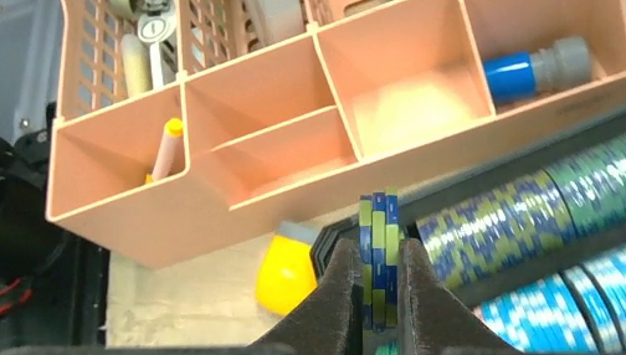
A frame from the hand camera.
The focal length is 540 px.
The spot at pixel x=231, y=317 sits 33.7 cm from the camera.
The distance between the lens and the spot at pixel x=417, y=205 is 27.0 cm.
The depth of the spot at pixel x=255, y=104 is 34.0 cm.
